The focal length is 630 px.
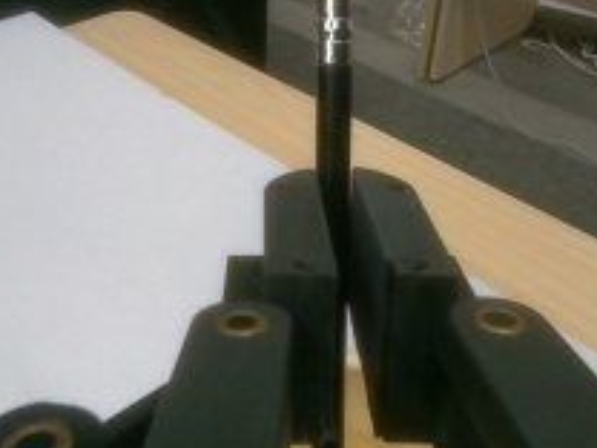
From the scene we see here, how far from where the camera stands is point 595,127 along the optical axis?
1742mm

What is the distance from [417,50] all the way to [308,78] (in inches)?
14.96

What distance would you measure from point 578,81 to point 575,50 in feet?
0.730

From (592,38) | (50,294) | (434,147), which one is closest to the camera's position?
(50,294)

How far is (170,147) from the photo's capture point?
383 millimetres

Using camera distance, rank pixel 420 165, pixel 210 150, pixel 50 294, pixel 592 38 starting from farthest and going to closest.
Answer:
1. pixel 592 38
2. pixel 420 165
3. pixel 210 150
4. pixel 50 294

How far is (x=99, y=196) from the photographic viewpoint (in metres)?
0.346

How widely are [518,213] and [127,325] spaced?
237 millimetres

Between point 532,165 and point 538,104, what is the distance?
0.795 feet

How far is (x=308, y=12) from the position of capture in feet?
7.657

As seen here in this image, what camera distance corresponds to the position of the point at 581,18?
214.0 centimetres

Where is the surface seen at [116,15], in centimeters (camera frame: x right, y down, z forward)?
(-17.4, -19.9, 57.7)

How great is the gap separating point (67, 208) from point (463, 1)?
166.8 centimetres

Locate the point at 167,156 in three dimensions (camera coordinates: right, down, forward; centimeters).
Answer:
(-8.0, -4.2, 37.8)

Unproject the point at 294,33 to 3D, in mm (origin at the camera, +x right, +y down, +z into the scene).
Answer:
(-16, -686, 2200)

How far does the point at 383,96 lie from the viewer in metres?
1.938

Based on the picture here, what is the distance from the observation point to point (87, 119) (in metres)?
0.405

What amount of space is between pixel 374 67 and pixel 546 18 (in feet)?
2.303

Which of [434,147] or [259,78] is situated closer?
[259,78]

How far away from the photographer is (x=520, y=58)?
6.662 feet

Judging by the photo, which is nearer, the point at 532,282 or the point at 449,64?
the point at 532,282

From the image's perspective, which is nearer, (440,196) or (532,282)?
(532,282)

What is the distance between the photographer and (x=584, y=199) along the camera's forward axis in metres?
1.621
